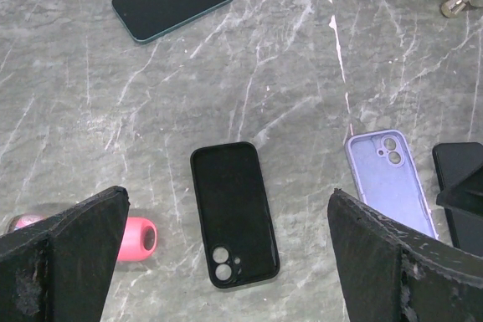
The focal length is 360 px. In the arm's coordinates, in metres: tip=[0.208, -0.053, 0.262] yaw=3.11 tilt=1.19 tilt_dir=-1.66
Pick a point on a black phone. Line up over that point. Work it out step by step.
Black phone: at (480, 237)
Going straight down, the gripper lands at: (201, 236)
Error right in the image ≈ 0.326 m
Error up in the image ≈ 0.005 m
Image right, in the arm's axes = (cos(yaw), sin(yaw)) = (cos(3.11), sin(3.11)) = (-1.000, 0.032)
Image up, in the arm's axes = (-sin(yaw), cos(yaw)) = (-0.032, -1.000)
Move = error right · image right + error up · image up = 0.326 · (-1.000, 0.032) + 0.005 · (-0.032, -1.000) = (-0.326, 0.005) m
Goal = tip + move = (0.208, -0.053) + (-0.326, 0.005) = (-0.118, -0.048) m
Distance to move = √((-0.326)² + 0.005²) = 0.326 m
Lined up already (within 0.02 m)? 0.326 ≥ 0.02, so no
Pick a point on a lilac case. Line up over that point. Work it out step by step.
Lilac case: at (388, 186)
Going straight down, the gripper lands at: (201, 236)
Error right in the image ≈ 0.219 m
Error up in the image ≈ 0.063 m
Image right, in the arm's axes = (cos(yaw), sin(yaw)) = (cos(3.11), sin(3.11)) = (-1.000, 0.032)
Image up, in the arm's axes = (-sin(yaw), cos(yaw)) = (-0.032, -1.000)
Move = error right · image right + error up · image up = 0.219 · (-1.000, 0.032) + 0.063 · (-0.032, -1.000) = (-0.221, -0.056) m
Goal = tip + move = (0.208, -0.053) + (-0.221, -0.056) = (-0.013, -0.109) m
Distance to move = √((-0.221)² + (-0.056)²) = 0.228 m
Lined up already (within 0.02 m)? 0.228 ≥ 0.02, so no
